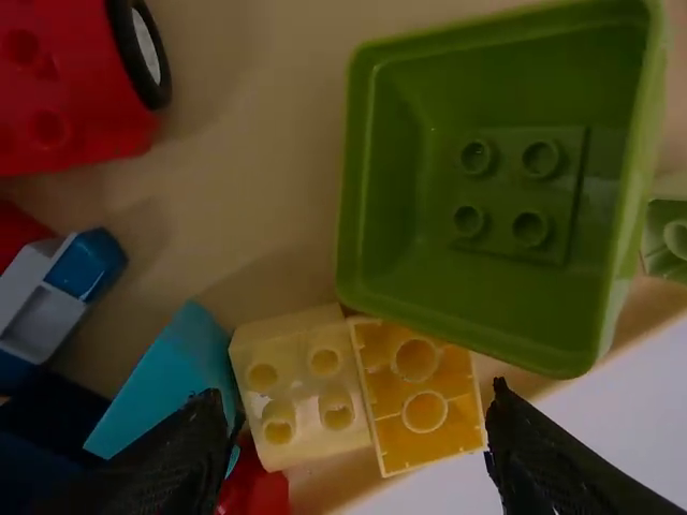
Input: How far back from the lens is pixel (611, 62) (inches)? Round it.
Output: 3 in
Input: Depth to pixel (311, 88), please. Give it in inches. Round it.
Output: 5 in
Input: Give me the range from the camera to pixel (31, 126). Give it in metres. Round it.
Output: 0.09 m
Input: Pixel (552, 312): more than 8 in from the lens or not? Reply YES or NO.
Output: NO
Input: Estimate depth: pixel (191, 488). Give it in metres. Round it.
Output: 0.08 m
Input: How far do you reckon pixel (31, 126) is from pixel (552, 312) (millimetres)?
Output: 119 mm
